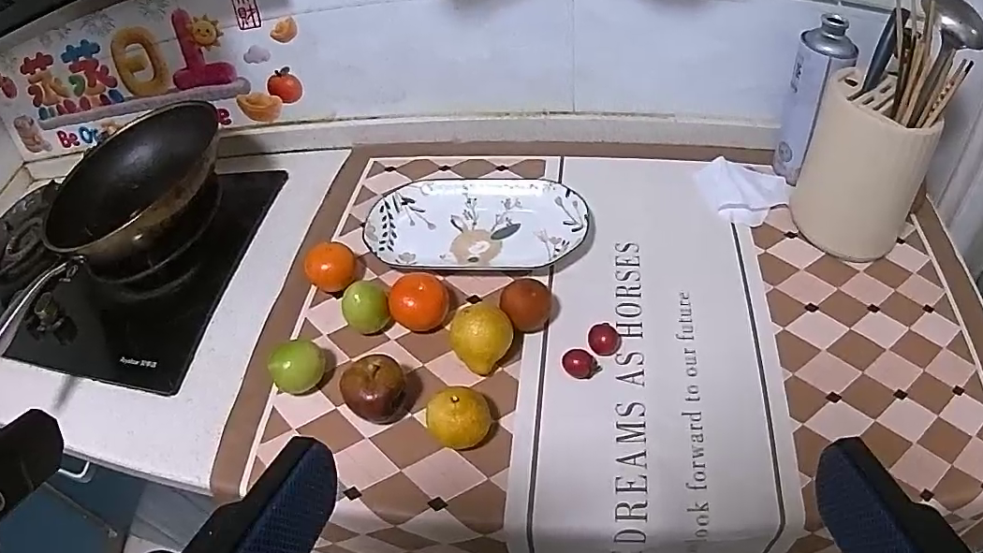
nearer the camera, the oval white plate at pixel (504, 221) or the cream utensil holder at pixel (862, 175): cream utensil holder
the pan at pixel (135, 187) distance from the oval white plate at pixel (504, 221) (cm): 58.9
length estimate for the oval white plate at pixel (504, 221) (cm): 28.0
